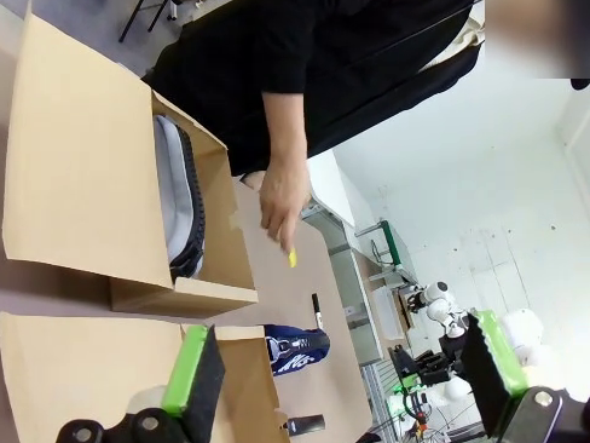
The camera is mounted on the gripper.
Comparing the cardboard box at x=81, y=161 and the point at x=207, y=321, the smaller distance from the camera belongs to the cardboard box at x=81, y=161.
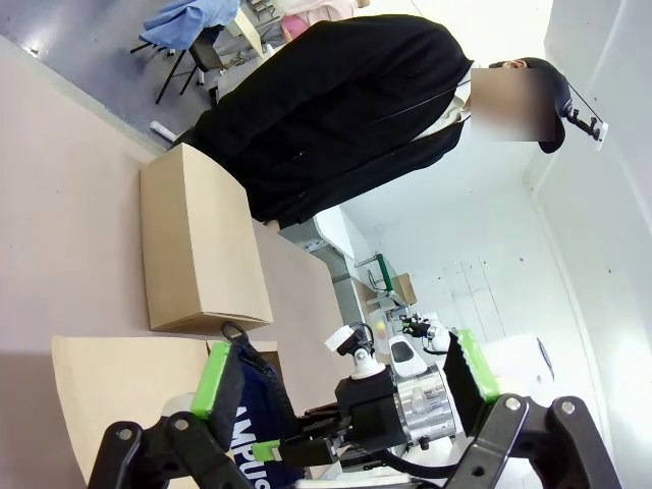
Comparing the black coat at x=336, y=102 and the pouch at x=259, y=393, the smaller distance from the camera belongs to the pouch.
